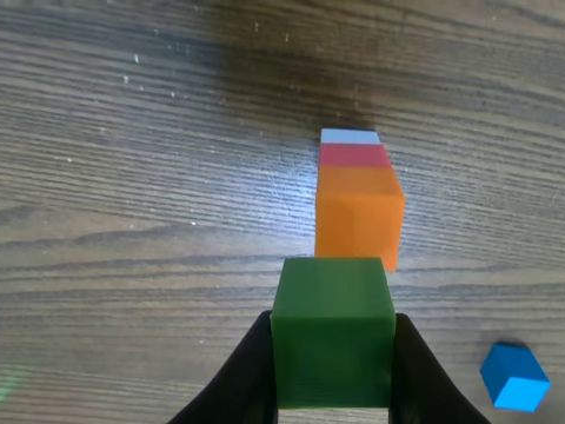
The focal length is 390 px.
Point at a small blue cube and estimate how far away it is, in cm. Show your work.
Pixel: (513, 377)
Edge pixels: (487, 391), (539, 365)
Size in the image = sqrt((539 - 487)**2 + (391 - 365)**2) = 58 px
True size ~ 3.4 cm
Depth = focal length * true size / size in the image = 390 * 3.4 / 58 = 22.9 cm
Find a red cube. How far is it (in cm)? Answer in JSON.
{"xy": [349, 153], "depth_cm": 14.4}
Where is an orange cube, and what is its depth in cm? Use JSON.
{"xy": [358, 211], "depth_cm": 11.2}
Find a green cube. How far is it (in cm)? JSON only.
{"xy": [333, 312], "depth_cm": 8.3}
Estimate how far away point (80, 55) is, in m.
0.164
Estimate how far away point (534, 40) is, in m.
0.164
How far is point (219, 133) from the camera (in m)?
0.180
